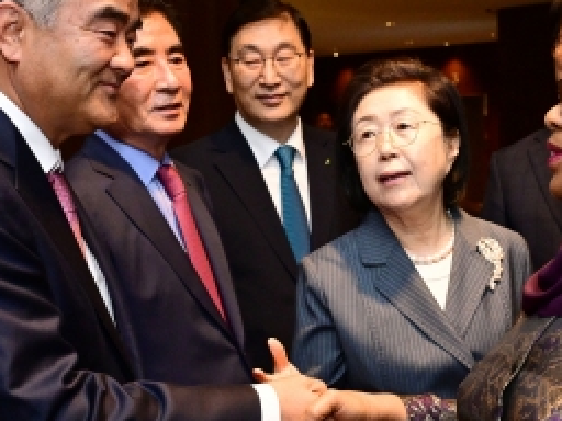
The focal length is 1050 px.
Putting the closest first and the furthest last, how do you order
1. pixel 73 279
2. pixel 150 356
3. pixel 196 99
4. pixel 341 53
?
pixel 73 279
pixel 150 356
pixel 196 99
pixel 341 53

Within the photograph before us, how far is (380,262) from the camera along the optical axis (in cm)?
225

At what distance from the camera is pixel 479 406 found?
158 centimetres

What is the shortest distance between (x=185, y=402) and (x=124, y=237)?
2.32 ft

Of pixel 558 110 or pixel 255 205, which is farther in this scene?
pixel 255 205

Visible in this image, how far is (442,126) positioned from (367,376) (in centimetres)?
64

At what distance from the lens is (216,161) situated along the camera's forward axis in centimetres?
314

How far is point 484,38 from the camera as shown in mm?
20324

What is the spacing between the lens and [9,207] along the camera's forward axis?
1501mm

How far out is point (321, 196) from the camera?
3.19m

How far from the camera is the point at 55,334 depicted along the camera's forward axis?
4.91ft

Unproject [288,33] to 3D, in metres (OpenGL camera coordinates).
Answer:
(0.03, 0.55, -3.29)

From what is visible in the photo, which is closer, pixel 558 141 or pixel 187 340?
pixel 558 141

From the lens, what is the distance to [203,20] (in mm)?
4607

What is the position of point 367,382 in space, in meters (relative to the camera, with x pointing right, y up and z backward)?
(0.18, -0.36, -2.16)

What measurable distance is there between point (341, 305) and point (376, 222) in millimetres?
255

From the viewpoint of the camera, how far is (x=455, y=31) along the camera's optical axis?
18.9 meters

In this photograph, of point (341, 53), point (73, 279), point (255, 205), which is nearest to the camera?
point (73, 279)

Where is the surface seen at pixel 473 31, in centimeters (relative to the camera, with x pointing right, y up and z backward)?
(349, 324, -1900)

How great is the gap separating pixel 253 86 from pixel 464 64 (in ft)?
60.5

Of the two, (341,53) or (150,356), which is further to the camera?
(341,53)

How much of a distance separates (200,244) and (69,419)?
112 cm

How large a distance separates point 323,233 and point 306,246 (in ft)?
0.21
